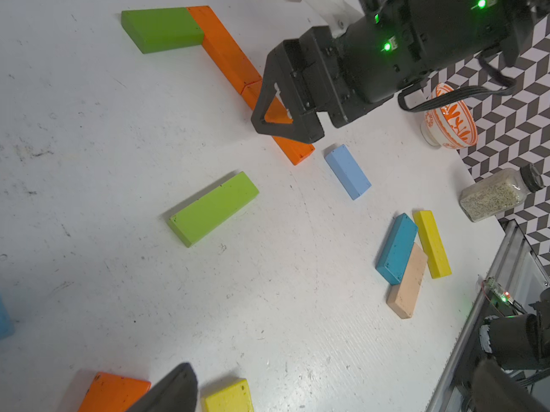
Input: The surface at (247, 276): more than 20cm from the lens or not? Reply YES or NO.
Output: YES.
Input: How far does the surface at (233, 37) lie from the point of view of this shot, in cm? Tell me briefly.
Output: From the viewpoint of this photo, the surface at (233, 37) is 34.5cm away.
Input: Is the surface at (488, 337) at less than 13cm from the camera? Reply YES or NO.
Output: NO.
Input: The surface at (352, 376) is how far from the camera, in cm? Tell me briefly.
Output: From the lens, the surface at (352, 376) is about 25.5cm away.
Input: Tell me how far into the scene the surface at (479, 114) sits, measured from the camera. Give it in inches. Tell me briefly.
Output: The surface at (479, 114) sits 20.1in from the camera.
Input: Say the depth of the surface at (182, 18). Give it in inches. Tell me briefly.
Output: Measured from the camera, the surface at (182, 18) is 11.8in away.
